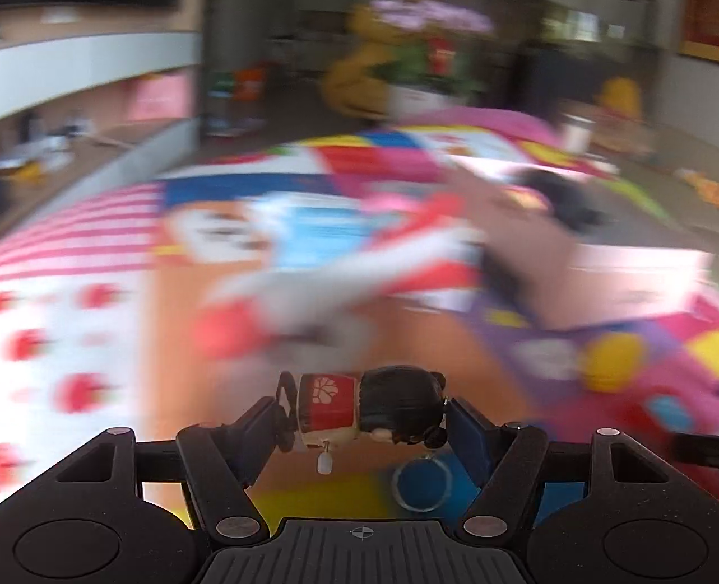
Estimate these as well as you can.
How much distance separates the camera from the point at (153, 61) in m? Around 1.55 m
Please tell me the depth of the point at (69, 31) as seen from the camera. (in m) Around 1.06 m
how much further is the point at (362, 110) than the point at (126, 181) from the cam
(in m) Around 0.35 m
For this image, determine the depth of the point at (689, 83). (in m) Around 1.69 m
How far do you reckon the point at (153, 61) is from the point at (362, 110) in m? Around 1.03 m
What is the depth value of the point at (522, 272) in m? Around 0.30 m
